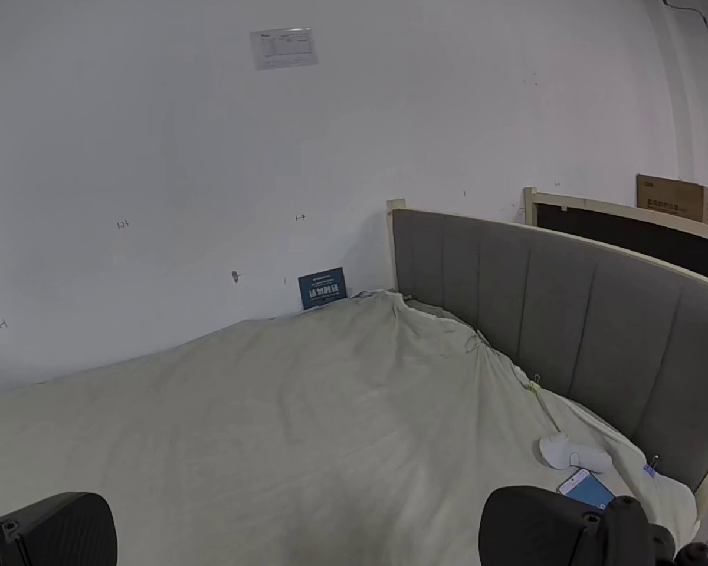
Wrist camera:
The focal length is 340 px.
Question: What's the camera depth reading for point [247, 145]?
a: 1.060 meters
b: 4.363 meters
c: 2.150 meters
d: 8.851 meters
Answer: a

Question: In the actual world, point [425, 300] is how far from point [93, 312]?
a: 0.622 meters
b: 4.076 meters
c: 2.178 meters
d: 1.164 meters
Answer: d

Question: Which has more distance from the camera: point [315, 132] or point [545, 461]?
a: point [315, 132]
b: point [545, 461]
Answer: a

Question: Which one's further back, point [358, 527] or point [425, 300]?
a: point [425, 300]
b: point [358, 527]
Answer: a

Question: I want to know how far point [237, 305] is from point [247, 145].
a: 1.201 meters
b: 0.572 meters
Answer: b

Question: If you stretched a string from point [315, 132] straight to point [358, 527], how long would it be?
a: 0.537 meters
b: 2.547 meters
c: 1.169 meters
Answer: c

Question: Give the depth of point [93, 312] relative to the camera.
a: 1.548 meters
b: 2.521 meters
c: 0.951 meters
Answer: c

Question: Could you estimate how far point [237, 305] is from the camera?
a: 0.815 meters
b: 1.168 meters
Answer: b

